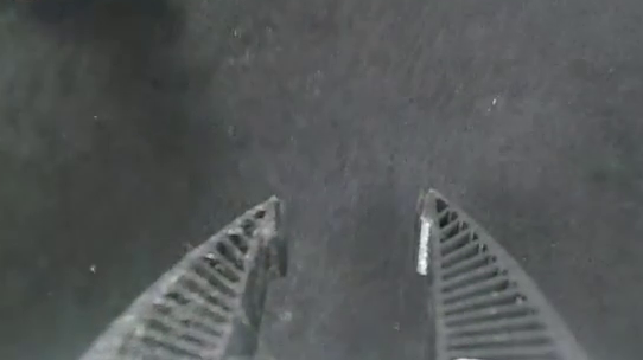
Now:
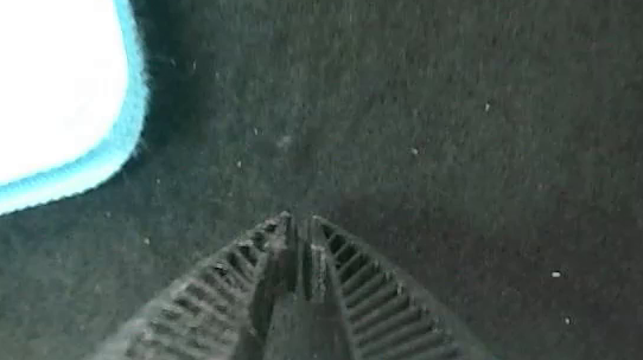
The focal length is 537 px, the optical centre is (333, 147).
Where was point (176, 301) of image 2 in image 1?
on the gripper
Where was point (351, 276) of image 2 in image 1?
on the gripper
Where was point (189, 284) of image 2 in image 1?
on the gripper
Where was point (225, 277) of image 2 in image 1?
on the gripper
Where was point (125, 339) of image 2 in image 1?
on the gripper
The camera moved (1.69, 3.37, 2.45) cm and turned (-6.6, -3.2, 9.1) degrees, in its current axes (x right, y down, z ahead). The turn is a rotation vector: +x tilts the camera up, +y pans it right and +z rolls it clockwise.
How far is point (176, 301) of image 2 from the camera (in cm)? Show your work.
Same point in image 1: it moves with the camera, so can't triangulate
Depth by eye ≈ 10.1 cm
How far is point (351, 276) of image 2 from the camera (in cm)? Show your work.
Same point in image 1: it moves with the camera, so can't triangulate
Depth by eye ≈ 11.4 cm
